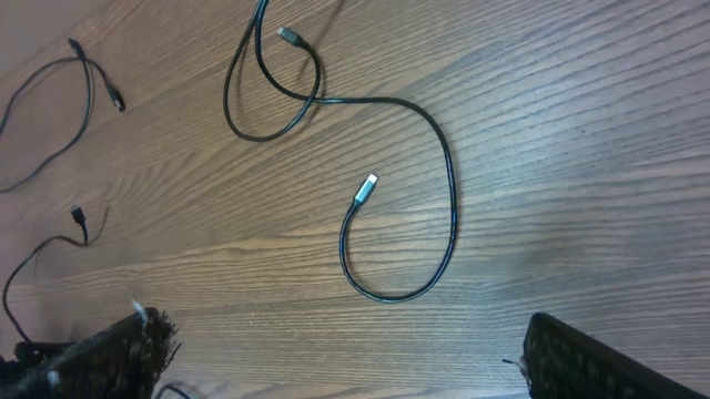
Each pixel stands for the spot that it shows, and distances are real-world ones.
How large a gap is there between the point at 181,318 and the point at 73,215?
10.68 inches

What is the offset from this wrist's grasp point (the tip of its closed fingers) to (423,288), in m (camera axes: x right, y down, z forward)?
(0.065, 0.047, 0.231)

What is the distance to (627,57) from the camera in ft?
0.847

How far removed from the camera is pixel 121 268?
515 millimetres

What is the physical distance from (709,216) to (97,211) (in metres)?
0.692

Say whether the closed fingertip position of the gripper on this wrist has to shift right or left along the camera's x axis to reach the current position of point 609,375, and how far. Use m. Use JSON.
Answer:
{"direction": "right", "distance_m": 0.048}

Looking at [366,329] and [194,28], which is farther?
[194,28]

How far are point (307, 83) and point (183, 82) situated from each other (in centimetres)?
18.6

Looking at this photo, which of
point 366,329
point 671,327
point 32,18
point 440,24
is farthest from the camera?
point 32,18

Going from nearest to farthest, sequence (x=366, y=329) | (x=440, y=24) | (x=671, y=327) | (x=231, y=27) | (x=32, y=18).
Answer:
(x=671, y=327), (x=440, y=24), (x=366, y=329), (x=231, y=27), (x=32, y=18)

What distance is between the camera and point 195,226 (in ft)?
1.470

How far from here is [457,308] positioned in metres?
0.314

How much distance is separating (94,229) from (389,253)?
47.1 centimetres

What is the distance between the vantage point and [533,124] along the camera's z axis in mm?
285

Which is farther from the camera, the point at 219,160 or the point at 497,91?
the point at 219,160

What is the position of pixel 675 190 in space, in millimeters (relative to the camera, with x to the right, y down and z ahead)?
(225, -6, 249)

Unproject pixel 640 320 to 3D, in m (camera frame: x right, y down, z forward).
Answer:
(0.210, 0.089, 0.259)

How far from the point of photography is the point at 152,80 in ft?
1.564

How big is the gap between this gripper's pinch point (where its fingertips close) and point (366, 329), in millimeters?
275

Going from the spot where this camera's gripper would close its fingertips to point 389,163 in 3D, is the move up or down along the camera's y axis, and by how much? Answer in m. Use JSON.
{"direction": "up", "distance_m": 0.067}

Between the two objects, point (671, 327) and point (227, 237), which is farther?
point (227, 237)

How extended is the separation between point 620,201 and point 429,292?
164 mm

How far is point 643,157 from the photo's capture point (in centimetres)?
25.5

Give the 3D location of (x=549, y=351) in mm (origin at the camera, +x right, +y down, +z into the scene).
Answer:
(47, 36, 84)

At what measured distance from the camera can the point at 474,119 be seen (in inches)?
11.98

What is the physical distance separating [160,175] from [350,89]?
0.951ft

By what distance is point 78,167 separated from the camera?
21.89 inches
